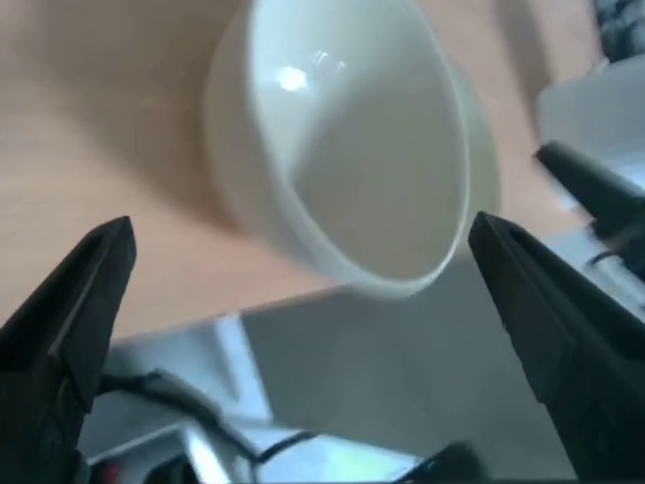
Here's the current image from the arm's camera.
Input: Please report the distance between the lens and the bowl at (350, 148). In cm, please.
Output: Approximately 23.9cm.
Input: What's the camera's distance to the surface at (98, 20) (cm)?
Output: Approximately 16.0cm.
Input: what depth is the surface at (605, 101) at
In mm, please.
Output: Approximately 526mm.
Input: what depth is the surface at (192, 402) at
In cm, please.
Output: Approximately 99.9cm.
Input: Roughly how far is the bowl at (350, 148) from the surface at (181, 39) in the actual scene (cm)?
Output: Approximately 9.7cm.
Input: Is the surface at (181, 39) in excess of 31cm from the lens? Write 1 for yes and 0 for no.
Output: 0
